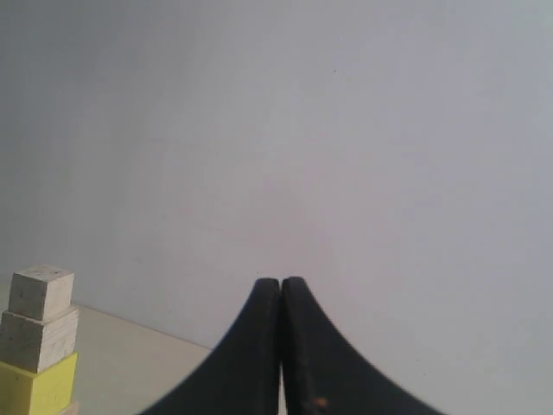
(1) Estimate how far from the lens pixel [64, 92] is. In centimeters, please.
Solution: Approx. 85.3 cm.
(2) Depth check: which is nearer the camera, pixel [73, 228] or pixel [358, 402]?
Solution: Pixel [358, 402].
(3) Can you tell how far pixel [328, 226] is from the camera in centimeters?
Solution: Approx. 72.4 cm.
